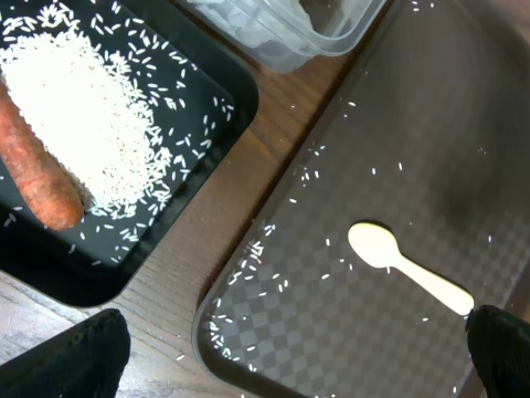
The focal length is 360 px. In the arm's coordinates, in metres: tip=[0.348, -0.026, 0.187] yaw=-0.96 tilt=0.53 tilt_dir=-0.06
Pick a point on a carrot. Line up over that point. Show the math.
Carrot: pixel (43, 182)
Going straight down, the gripper lands at: (207, 230)
Gap right in the image ≈ -0.102 m
Gap up in the image ≈ 0.036 m
Image right, in the arm's axes = (cos(yaw), sin(yaw)) = (cos(-0.96), sin(-0.96)) = (0.574, -0.819)
Image up, in the arm's axes = (-sin(yaw), cos(yaw)) = (0.819, 0.574)
Move = gap right × image right + gap up × image up = -0.102 × (0.574, -0.819) + 0.036 × (0.819, 0.574) = (-0.029, 0.104) m
New position = tip + move = (0.348, -0.026) + (-0.029, 0.104) = (0.319, 0.078) m
Distance to move = √((-0.029)² + 0.104²) = 0.108 m
Lined up already (within 0.02 m)? 0.108 ≥ 0.02, so no
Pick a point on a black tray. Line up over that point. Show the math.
Black tray: pixel (455, 95)
Going straight down, the gripper lands at: (207, 230)
Gap right in the image ≈ 0.232 m
Gap up in the image ≈ 0.123 m
Image right, in the arm's axes = (cos(yaw), sin(yaw)) = (cos(-0.96), sin(-0.96)) = (0.574, -0.819)
Image up, in the arm's axes = (-sin(yaw), cos(yaw)) = (0.819, 0.574)
Move = gap right × image right + gap up × image up = 0.232 × (0.574, -0.819) + 0.123 × (0.819, 0.574) = (0.234, -0.119) m
New position = tip + move = (0.348, -0.026) + (0.234, -0.119) = (0.582, -0.145) m
Distance to move = √(0.234² + (-0.119)²) = 0.263 m
Lined up already (within 0.02 m)? 0.263 ≥ 0.02, so no
